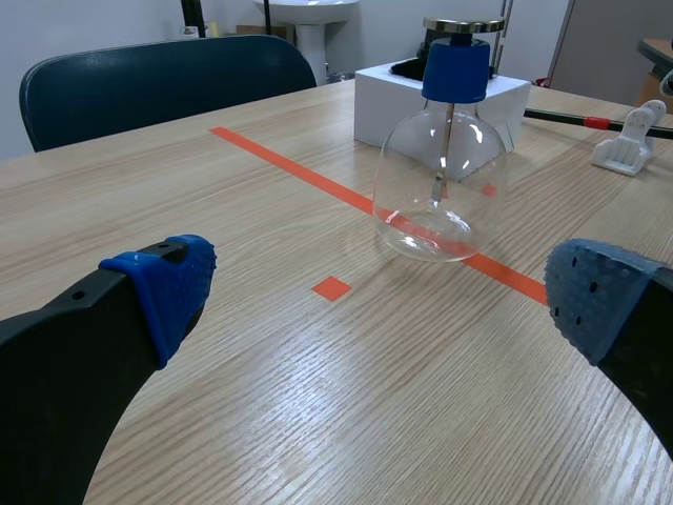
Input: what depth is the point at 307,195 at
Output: 0.384 m.
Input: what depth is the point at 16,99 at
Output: 1.094 m.
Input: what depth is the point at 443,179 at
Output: 0.262 m.
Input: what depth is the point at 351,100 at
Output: 0.636 m.
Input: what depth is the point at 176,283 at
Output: 0.099 m.
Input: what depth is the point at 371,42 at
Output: 2.429 m.
